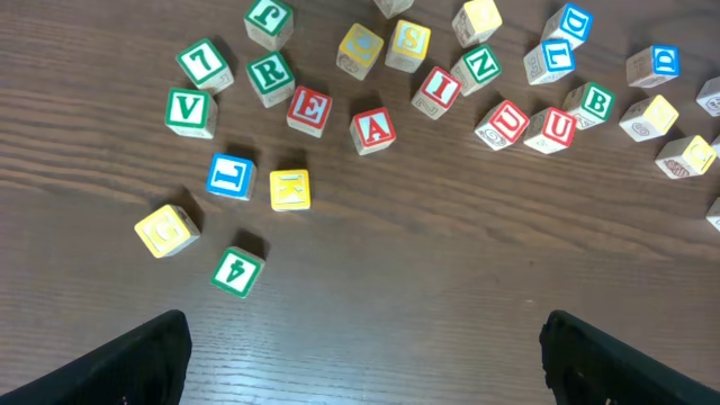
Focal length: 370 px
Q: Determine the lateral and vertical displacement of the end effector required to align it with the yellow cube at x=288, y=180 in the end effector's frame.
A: To center the yellow cube at x=288, y=180 on the tool axis, the gripper moves 2.3 inches left and 1.6 inches down.
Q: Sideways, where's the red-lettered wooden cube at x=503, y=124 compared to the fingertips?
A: Roughly 4.9 inches right for the red-lettered wooden cube at x=503, y=124.
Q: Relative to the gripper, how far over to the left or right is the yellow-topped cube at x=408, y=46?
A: Something like 1.6 inches right.
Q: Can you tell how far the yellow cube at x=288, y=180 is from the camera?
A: Estimated at 11.4 inches.
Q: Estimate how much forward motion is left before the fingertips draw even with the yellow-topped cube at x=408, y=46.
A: 10.8 inches in the pointing direction.
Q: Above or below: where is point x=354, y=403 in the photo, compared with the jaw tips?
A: In the photo, point x=354, y=403 is below the jaw tips.
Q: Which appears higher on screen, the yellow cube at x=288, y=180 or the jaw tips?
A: The yellow cube at x=288, y=180 is higher in the image.
